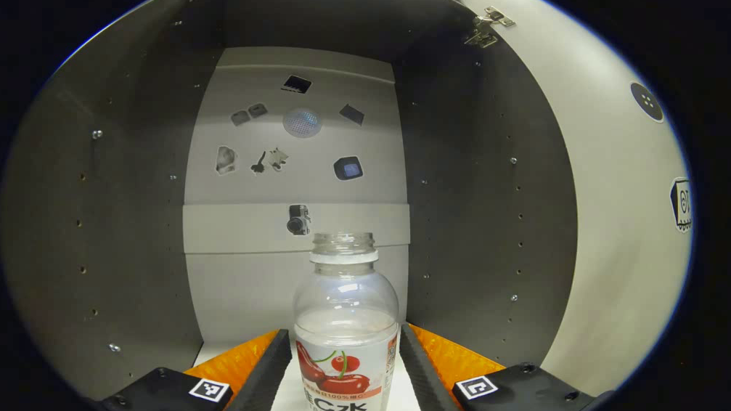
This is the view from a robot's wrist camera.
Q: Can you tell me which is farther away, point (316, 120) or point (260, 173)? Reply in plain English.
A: I'd go with point (316, 120).
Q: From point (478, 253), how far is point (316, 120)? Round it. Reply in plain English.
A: Roughly 0.33 m.
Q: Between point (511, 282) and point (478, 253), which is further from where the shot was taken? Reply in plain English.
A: Point (478, 253) is the farther one.
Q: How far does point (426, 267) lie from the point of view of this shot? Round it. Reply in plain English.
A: Somewhere near 0.34 m.
